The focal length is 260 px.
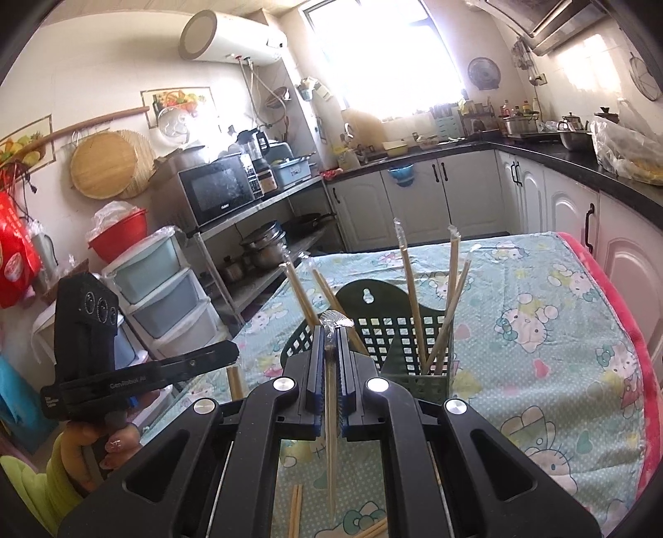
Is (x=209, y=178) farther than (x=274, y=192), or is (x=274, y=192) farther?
(x=274, y=192)

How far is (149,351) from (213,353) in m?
0.88

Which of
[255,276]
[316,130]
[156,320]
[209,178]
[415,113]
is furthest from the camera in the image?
[316,130]

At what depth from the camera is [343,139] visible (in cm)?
182.8

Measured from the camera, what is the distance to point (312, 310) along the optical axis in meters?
0.30

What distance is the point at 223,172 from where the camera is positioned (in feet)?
3.52

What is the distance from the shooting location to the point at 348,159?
199.7 centimetres

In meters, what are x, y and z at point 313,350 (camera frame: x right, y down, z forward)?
(-0.006, 0.031, 0.099)

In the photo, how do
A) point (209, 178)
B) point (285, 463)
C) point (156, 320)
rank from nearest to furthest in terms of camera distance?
point (285, 463) < point (156, 320) < point (209, 178)

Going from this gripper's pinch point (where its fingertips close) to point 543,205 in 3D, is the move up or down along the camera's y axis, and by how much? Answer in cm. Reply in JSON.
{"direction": "up", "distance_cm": 29.3}

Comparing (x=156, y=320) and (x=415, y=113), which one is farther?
(x=415, y=113)

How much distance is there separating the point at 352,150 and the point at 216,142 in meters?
1.09

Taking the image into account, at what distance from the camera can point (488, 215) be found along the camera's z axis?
1.47 meters

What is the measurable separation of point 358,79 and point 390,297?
2.43 m

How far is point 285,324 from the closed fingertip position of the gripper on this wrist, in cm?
43.5

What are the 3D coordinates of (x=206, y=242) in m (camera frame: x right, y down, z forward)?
(-0.705, -0.171, 1.340)

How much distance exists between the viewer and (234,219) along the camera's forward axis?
108.9cm

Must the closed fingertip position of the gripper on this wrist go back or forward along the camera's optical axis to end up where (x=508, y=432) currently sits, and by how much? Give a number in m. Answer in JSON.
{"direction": "forward", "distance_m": 0.050}

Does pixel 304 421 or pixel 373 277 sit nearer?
pixel 304 421

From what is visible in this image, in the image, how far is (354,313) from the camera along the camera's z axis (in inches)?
11.04

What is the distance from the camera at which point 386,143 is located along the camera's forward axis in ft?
6.09

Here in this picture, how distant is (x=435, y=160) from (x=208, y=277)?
61.04 inches

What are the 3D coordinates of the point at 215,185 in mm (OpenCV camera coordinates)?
(-518, -396, 1029)

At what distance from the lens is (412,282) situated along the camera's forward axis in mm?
218

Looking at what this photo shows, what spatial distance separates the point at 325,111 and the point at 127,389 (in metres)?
2.50

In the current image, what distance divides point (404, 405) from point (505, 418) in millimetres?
241

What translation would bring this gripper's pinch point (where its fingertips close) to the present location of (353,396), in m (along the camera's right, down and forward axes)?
(0.007, 0.004, -0.053)
